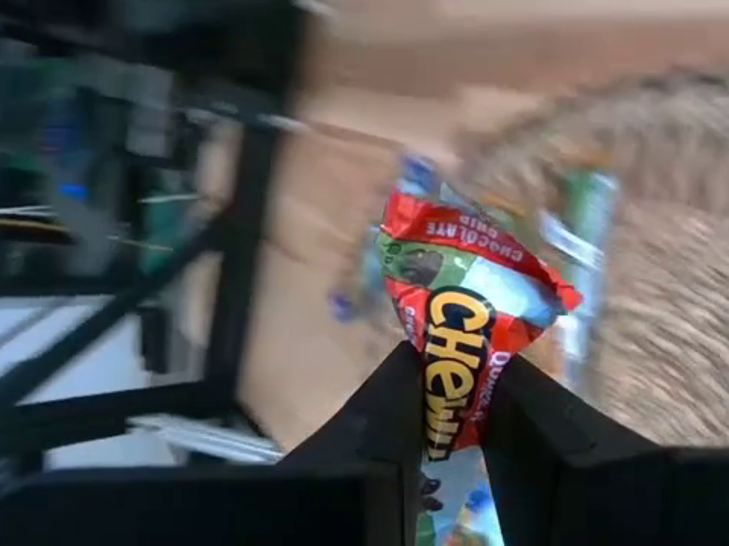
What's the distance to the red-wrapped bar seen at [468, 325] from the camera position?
8.7 centimeters

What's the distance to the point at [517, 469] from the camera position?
7.3 centimeters

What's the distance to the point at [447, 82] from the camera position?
33.0 centimeters

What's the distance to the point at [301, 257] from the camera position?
47.5 centimeters

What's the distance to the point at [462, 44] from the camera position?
32.1 centimeters

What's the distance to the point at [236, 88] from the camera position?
47.3 centimeters

